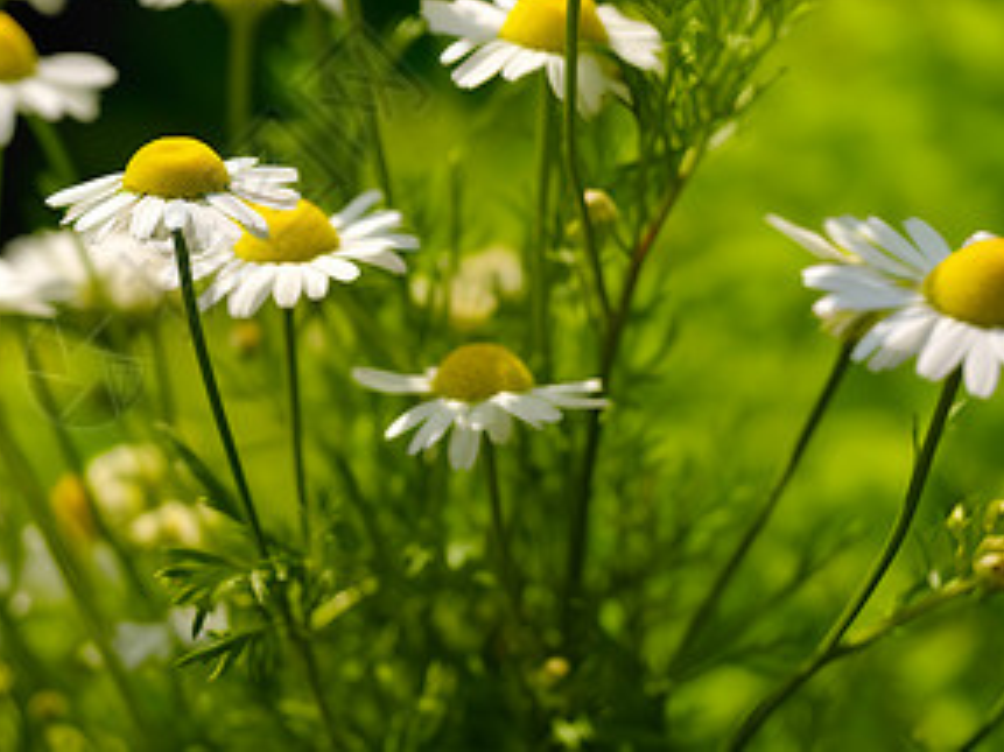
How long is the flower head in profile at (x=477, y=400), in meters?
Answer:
approx. 0.023 meters
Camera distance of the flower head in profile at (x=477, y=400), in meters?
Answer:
approx. 0.252 meters
